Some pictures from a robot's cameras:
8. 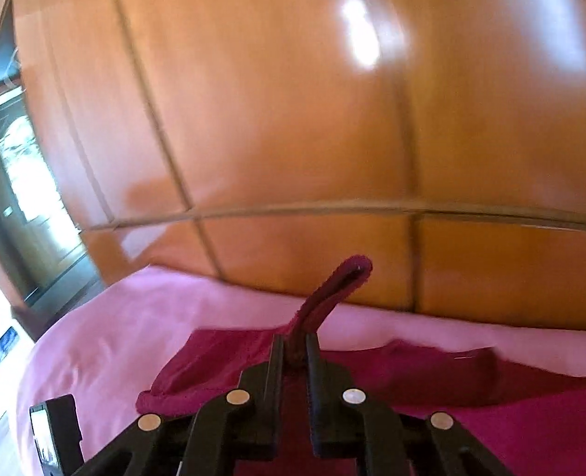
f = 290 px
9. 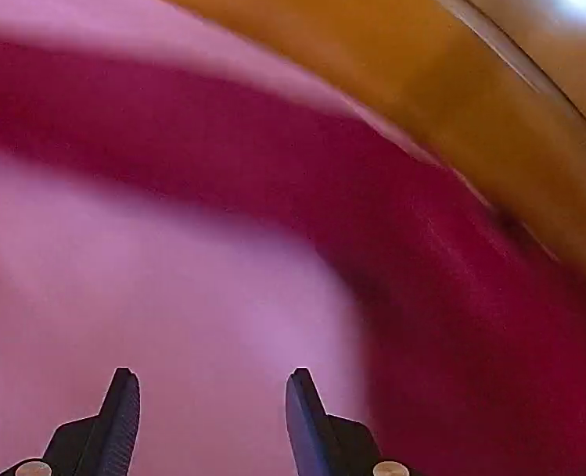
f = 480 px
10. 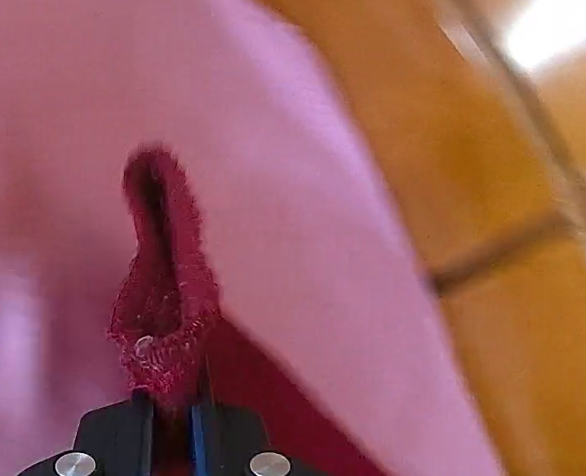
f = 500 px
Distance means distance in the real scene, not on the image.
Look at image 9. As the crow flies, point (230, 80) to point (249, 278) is 18.0 centimeters.
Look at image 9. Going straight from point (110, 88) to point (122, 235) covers 11.3 centimeters.
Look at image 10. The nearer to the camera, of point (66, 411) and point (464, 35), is point (66, 411).
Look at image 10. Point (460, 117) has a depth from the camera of 38.3 centimeters.
